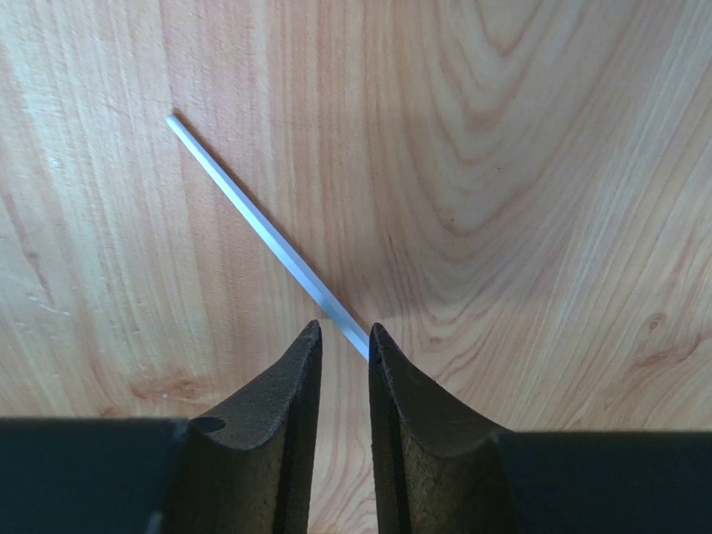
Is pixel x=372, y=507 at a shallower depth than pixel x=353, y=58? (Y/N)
N

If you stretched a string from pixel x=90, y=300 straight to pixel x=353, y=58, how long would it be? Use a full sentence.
From pixel x=90, y=300 to pixel x=353, y=58 it is 4.4 in.

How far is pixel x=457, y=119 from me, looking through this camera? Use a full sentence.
From the lens, pixel x=457, y=119 is about 4.7 in away.

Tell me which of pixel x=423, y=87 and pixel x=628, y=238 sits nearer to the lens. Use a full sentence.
Of the two, pixel x=423, y=87 and pixel x=628, y=238, the one nearest the camera is pixel x=423, y=87.

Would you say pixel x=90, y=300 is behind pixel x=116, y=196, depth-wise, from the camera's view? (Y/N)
Y

